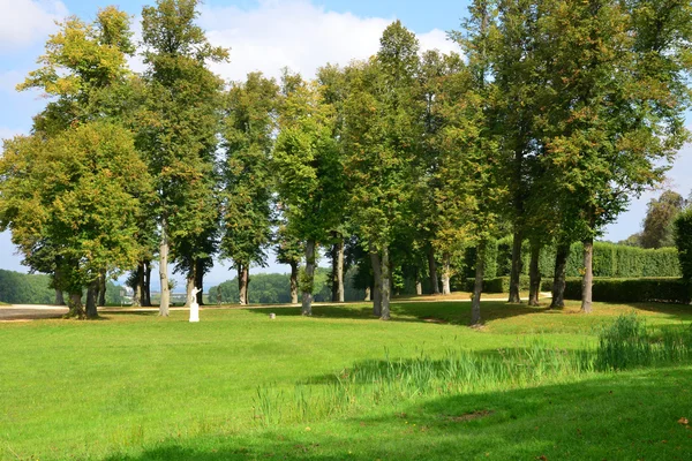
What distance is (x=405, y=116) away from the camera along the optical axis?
4188 cm

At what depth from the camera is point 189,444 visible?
10.7m

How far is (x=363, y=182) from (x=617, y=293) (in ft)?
60.1

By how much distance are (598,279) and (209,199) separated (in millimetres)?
32255

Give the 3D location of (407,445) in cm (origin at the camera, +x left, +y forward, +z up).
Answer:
(-100, 1005, -348)

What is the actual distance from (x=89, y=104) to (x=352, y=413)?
3799cm

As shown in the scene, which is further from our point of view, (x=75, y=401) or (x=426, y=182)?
(x=426, y=182)

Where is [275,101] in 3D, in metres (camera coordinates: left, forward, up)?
(6.98, 61.09, 12.66)

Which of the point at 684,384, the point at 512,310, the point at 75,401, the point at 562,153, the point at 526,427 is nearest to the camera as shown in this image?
the point at 526,427

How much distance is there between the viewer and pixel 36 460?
10.7 metres

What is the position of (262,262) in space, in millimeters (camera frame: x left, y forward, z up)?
(8137, 60406, -3086)

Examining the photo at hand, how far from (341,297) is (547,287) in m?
19.6

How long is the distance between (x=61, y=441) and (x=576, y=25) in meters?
32.6

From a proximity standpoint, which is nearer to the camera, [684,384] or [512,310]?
[684,384]

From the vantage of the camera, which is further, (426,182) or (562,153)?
(426,182)

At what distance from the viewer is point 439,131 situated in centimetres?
5100

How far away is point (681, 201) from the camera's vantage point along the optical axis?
247 feet

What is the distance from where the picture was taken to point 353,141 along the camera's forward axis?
42156 millimetres

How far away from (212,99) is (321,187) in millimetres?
12141

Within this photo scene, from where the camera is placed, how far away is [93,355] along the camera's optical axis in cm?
2422

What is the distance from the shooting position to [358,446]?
1011 cm

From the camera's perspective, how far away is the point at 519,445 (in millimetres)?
9469

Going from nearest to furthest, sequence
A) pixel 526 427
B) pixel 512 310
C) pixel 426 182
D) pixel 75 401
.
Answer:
pixel 526 427
pixel 75 401
pixel 512 310
pixel 426 182
